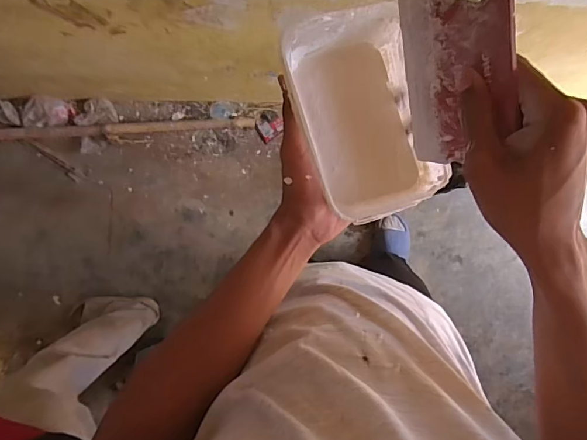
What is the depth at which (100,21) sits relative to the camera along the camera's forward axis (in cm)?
85.5

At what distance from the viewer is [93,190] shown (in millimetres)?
1418

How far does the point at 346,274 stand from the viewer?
487mm

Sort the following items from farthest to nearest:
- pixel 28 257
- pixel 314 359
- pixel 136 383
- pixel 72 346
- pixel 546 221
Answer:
pixel 28 257
pixel 72 346
pixel 136 383
pixel 314 359
pixel 546 221

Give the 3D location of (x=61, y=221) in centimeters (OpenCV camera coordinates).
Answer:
(-69.6, 0.7, 140.5)

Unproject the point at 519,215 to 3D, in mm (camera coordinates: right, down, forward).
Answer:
(139, -2, 253)

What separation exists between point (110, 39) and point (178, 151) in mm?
504

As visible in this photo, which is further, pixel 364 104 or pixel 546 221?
pixel 364 104

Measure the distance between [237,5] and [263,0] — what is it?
5.4cm

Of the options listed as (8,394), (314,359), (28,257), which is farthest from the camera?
(28,257)

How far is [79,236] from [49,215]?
0.336ft

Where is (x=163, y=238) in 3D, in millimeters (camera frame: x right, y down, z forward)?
(-401, 59, 1429)

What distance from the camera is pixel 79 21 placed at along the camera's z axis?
85.8 cm

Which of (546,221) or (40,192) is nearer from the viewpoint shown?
(546,221)

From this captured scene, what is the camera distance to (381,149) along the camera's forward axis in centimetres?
40.5

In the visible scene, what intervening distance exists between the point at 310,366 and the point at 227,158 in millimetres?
1155

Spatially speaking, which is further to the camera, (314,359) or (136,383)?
(136,383)

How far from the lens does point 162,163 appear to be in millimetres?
1419

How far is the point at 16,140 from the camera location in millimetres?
1360

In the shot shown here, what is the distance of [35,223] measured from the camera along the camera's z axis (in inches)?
54.75

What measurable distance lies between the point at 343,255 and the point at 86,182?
836 mm

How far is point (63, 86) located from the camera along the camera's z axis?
1.324 meters

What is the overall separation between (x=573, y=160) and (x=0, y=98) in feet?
5.155
